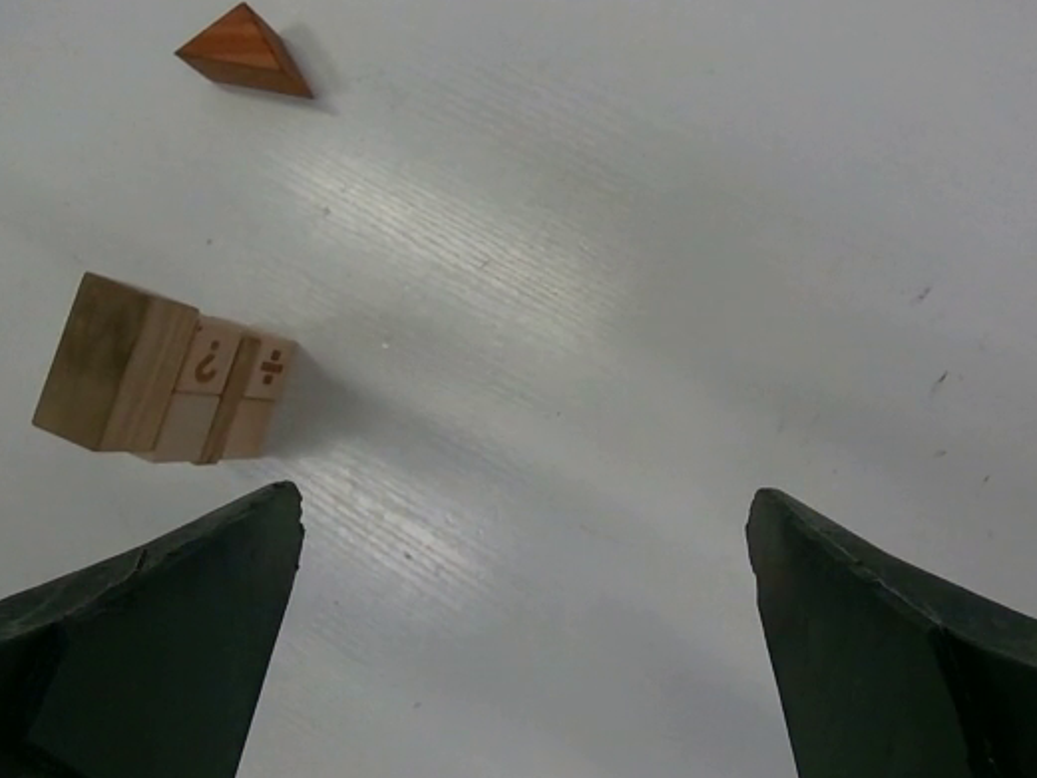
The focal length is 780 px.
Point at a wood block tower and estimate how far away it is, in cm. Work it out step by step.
Pixel: (156, 381)
Edges: (140, 454), (191, 307)
Size in pixels = sqrt((191 - 140)^2 + (454 - 307)^2) = 156 px
True size: about 5.9 cm
Depth = focal length * true size / size in pixels = 780 * 5.9 / 156 = 29.5 cm
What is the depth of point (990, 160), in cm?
31.8
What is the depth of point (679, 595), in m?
0.334
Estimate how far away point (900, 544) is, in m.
0.318
